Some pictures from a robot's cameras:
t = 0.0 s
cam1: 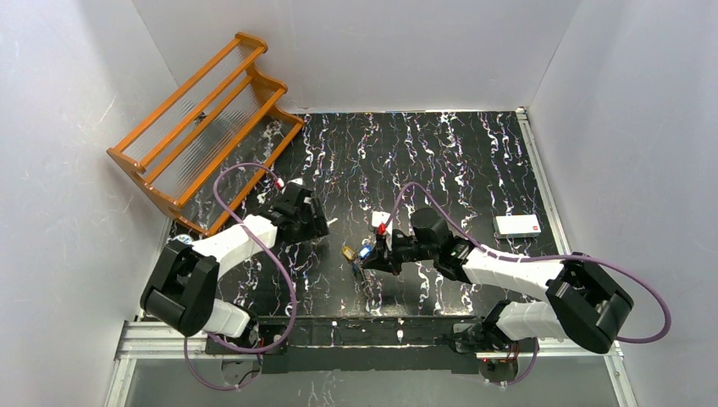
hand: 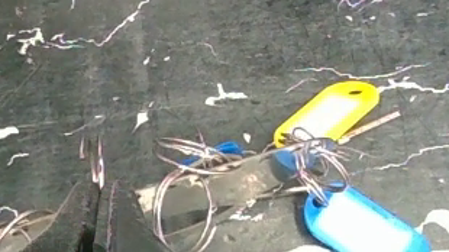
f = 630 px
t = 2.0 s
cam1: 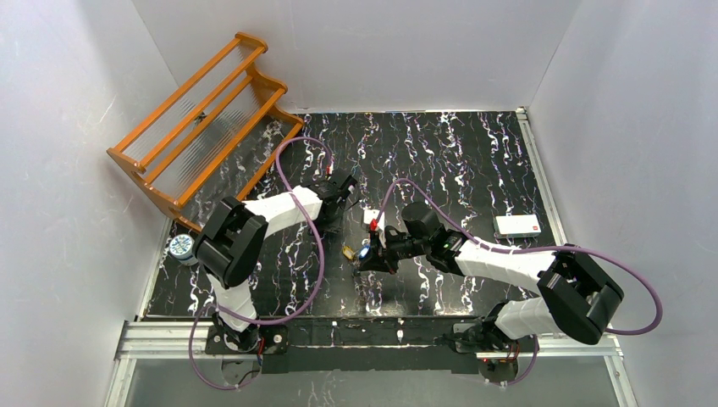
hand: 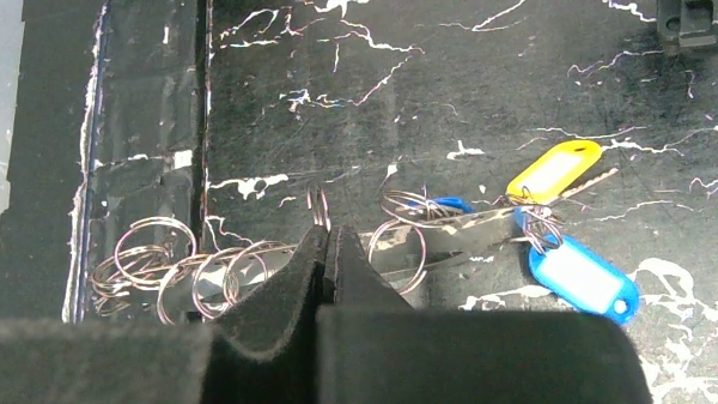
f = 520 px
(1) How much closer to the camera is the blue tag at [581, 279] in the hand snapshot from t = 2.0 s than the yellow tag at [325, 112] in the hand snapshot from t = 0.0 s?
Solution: 3.8 cm
